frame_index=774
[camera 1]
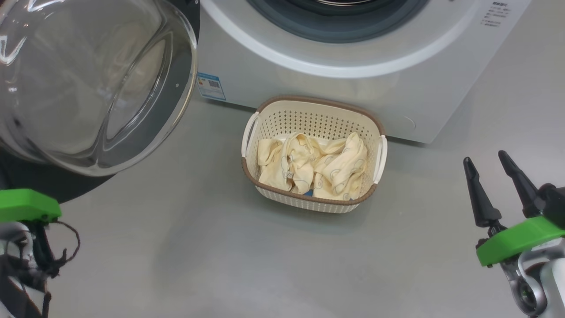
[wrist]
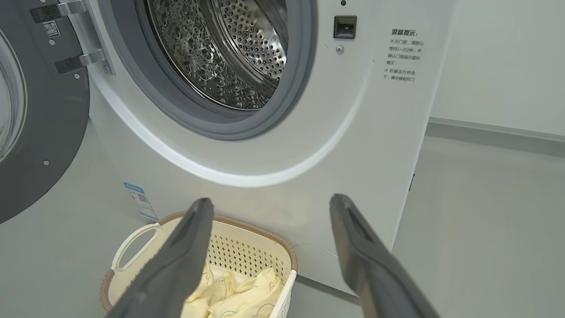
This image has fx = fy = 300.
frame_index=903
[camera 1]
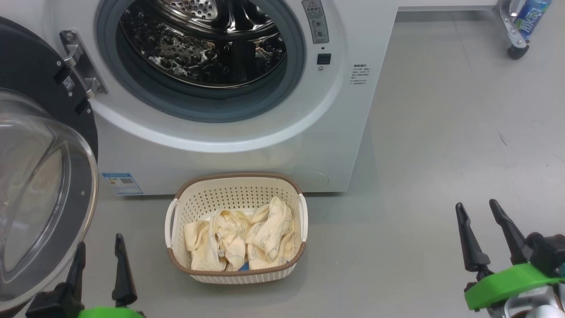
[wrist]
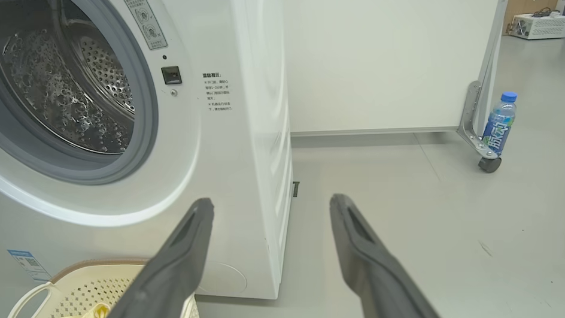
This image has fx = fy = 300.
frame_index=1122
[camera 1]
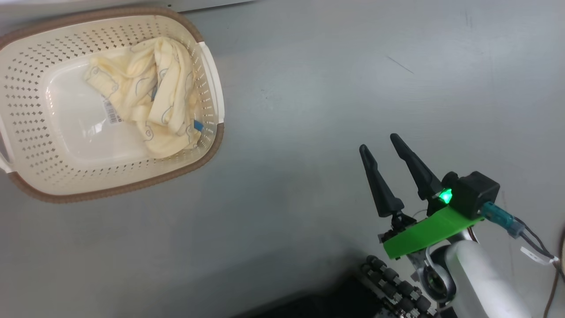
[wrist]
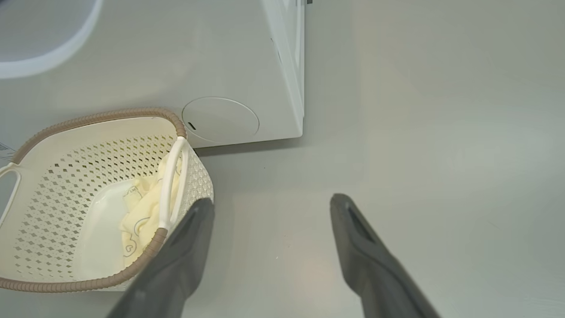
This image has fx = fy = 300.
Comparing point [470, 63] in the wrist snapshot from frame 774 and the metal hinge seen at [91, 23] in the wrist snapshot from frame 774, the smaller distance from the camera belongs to the metal hinge seen at [91, 23] in the wrist snapshot from frame 774.
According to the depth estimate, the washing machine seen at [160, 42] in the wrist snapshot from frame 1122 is 29.2 cm from the camera.
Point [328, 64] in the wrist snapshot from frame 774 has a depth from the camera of 32.4 cm.
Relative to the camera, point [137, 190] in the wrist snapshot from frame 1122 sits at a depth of 44.9 cm.
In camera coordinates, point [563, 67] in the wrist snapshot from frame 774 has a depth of 73.3 cm.
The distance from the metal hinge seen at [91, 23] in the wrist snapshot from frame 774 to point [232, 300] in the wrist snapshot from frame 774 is 47.2 cm.
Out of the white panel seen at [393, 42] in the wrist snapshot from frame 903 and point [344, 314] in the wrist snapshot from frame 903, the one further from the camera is the white panel seen at [393, 42] in the wrist snapshot from frame 903.
